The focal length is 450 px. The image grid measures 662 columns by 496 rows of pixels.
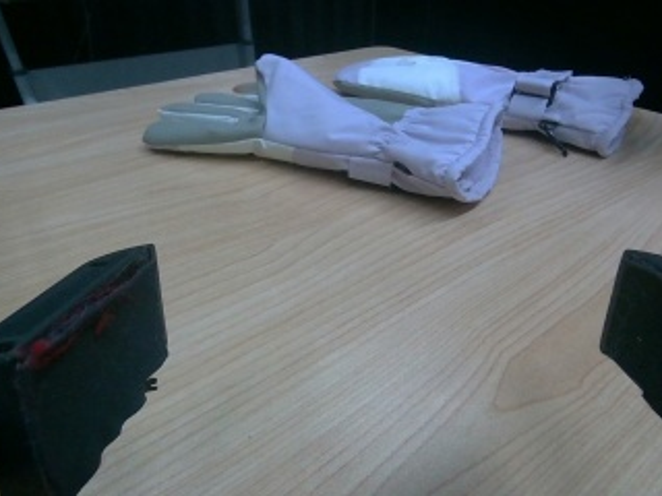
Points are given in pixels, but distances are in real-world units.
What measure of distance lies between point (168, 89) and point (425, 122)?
0.304 m

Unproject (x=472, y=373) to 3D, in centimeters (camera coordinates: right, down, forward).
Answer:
(5.2, 4.6, 16.2)

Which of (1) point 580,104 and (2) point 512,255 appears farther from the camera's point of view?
(1) point 580,104

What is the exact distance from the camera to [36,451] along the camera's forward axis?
5.8cm

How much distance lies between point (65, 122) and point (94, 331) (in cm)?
38.9

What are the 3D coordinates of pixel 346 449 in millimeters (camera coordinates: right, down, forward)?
(5, 62, 139)

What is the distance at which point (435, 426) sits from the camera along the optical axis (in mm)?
145

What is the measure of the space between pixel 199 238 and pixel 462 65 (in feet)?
0.893

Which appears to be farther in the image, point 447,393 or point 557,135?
point 557,135

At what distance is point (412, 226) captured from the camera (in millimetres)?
245

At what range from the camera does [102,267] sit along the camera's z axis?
0.080 meters

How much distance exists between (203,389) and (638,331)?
0.433 feet

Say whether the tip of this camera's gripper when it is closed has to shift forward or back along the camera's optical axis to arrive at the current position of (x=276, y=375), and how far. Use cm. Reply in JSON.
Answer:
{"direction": "forward", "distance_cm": 5.0}

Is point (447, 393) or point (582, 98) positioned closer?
point (447, 393)

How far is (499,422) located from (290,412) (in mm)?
69

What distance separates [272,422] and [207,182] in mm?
183

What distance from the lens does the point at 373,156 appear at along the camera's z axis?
26.1cm

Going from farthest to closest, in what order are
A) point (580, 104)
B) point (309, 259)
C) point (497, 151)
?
1. point (580, 104)
2. point (497, 151)
3. point (309, 259)

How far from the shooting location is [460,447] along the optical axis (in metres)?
0.138

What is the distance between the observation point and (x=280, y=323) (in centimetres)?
18.5

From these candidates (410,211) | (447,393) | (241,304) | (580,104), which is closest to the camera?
(447,393)

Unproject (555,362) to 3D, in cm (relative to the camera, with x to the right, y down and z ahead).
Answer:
(8.4, 4.3, 16.6)

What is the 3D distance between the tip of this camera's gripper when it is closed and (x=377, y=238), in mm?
123

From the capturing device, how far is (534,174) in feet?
0.968

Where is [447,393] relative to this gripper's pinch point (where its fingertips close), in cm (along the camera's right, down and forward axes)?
(2.8, 4.3, 4.2)

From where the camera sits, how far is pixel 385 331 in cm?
18.0

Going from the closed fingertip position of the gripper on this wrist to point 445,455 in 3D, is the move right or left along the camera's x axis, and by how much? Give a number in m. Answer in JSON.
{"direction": "right", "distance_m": 0.023}
